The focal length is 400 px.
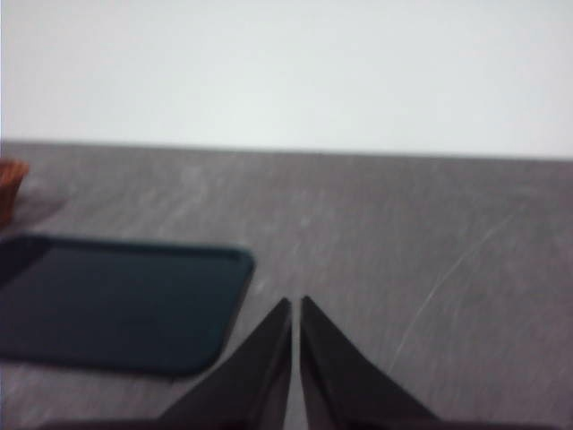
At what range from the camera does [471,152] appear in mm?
690

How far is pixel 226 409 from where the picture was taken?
2.71 inches

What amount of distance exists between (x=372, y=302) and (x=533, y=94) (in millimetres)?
499

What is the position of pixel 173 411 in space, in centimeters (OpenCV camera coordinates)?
(-2.0, 3.4, 6.9)

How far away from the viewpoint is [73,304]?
0.344 meters

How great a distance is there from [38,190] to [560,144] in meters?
0.805

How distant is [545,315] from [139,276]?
357 millimetres

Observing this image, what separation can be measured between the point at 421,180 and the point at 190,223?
339mm

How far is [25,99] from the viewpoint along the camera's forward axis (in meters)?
0.739

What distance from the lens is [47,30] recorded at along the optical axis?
678 millimetres

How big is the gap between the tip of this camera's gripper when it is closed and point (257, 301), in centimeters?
23.6

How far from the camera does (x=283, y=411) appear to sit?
105 millimetres

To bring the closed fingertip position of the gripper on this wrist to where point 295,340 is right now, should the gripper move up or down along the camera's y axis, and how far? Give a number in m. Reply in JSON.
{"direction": "down", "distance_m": 0.068}

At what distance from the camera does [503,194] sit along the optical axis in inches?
21.82

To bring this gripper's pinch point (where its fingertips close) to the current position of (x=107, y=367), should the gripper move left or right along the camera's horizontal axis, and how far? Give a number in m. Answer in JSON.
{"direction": "left", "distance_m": 0.129}

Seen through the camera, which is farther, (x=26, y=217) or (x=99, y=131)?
(x=99, y=131)

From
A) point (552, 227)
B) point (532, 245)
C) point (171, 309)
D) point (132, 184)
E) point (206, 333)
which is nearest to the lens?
point (206, 333)

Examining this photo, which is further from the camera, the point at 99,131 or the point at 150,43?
the point at 99,131

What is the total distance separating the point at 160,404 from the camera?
260 mm

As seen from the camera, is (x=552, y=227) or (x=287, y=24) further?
(x=287, y=24)

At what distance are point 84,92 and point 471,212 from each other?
665 mm

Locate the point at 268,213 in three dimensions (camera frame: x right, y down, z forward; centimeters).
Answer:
(-3.2, 0.0, 50.3)

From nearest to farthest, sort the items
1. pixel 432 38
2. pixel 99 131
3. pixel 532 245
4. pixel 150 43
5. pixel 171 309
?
pixel 171 309 → pixel 532 245 → pixel 432 38 → pixel 150 43 → pixel 99 131

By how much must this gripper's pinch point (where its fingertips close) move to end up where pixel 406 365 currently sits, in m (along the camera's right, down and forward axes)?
(0.079, 0.079, 0.165)

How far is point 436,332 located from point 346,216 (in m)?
0.205

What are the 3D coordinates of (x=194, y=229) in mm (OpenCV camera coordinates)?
(-114, 18, 464)

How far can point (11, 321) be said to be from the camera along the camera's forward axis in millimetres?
324
